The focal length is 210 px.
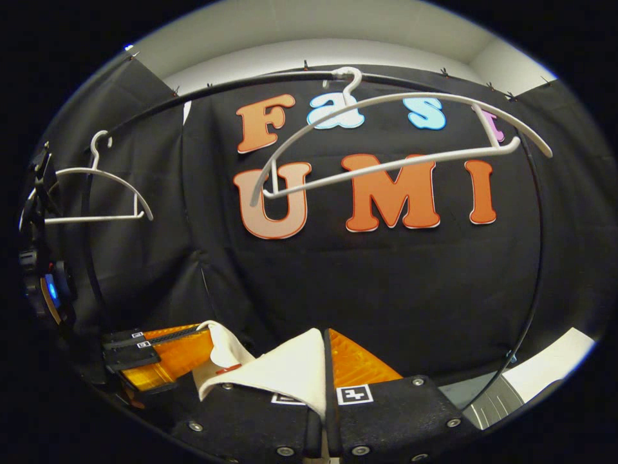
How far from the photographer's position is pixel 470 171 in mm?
668

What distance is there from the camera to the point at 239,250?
34.20 inches

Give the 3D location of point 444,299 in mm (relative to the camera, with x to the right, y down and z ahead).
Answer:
(573, 323, 691)

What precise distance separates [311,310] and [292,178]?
625mm

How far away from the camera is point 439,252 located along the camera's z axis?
70.1 centimetres

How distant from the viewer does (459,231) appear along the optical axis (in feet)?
2.25

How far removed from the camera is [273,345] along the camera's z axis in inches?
34.30

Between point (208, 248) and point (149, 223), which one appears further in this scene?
point (208, 248)

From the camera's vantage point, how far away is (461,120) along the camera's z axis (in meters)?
0.66

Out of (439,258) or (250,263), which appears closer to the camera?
(439,258)

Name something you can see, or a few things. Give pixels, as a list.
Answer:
- cream garment (285, 370)
- black rail (214, 88)

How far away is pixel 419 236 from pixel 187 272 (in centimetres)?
97.1

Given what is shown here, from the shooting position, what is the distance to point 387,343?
745 mm

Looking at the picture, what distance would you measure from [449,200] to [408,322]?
24.06 inches

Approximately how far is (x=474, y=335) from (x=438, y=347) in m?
0.23

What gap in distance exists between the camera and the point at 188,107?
0.72 meters

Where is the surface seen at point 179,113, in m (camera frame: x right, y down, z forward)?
(-0.665, -0.684, 0.712)
